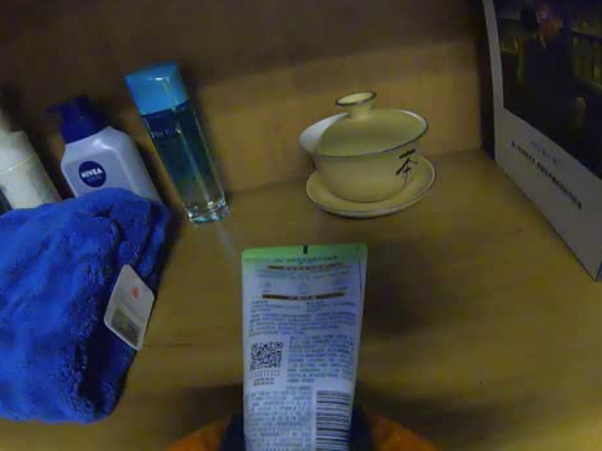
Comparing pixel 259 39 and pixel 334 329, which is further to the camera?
pixel 259 39

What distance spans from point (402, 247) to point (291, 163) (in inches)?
5.91

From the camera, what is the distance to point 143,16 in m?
0.305

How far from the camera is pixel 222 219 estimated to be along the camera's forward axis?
38.9cm

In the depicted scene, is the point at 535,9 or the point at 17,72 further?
the point at 17,72

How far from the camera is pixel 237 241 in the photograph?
0.354m

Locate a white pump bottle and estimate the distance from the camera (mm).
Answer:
[9, 154], 331 mm

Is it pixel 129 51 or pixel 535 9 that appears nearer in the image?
pixel 535 9

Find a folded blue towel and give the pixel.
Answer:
[33,311]

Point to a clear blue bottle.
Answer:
[180,142]

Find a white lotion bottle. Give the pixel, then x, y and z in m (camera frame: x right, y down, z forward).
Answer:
[100, 154], at (-0.174, -0.074, 0.339)

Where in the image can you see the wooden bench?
[559,376]

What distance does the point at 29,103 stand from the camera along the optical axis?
0.347 m

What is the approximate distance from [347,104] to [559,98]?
172 mm

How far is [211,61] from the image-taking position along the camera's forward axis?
33.3cm

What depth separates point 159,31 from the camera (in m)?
0.314

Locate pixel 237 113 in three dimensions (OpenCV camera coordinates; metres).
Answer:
(-0.056, -0.114, 0.363)

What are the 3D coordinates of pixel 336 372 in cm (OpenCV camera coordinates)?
(1.1, 5.1, 12.3)

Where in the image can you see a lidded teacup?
(367, 154)

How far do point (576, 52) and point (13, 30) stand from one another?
1.481ft

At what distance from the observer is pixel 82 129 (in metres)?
0.331

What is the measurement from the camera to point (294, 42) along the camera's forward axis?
0.323 meters
